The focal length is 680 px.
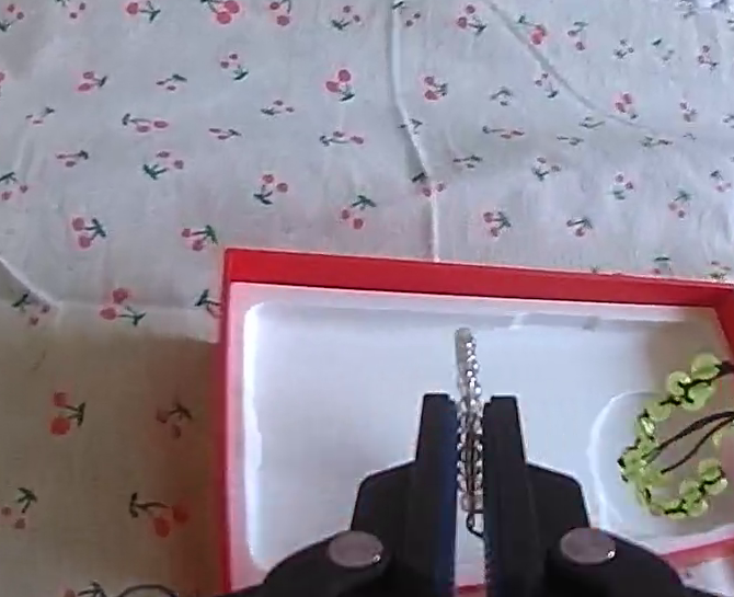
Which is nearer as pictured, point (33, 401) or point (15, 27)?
point (33, 401)

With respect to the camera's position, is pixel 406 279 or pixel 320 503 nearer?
pixel 320 503

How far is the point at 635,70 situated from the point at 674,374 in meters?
0.203

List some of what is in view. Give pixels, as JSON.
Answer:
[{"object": "clear bead bracelet", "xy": [465, 370]}, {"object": "green bracelet", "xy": [671, 447]}]

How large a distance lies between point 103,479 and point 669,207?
10.26 inches

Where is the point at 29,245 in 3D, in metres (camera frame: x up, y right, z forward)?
(0.016, -0.116, 0.209)

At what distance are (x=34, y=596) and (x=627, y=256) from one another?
259 millimetres

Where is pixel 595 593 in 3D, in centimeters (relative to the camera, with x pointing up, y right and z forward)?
(-3.5, 2.6, 7.1)

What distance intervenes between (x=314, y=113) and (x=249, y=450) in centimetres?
15.9

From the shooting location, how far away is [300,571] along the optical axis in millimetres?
79

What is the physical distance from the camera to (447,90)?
0.307 m

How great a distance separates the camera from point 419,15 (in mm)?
302

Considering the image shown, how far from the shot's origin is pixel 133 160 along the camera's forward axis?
0.227 metres

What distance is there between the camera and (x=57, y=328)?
0.667ft

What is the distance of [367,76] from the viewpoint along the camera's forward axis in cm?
29.7

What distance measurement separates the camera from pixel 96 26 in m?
0.262

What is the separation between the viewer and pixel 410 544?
8.3 cm

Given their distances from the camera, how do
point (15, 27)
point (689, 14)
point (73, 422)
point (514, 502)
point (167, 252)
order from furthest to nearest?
point (689, 14) > point (15, 27) > point (167, 252) > point (73, 422) > point (514, 502)
